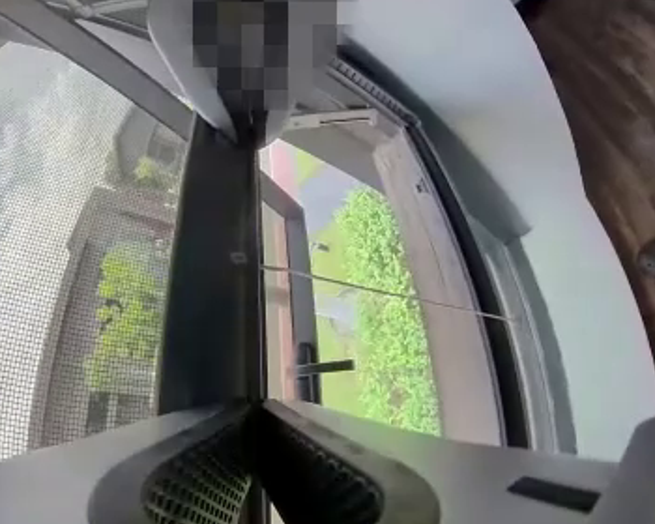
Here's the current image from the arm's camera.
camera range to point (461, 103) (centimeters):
54
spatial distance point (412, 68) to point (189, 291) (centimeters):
55
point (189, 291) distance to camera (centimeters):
11
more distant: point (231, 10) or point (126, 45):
point (126, 45)
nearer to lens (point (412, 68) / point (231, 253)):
point (231, 253)
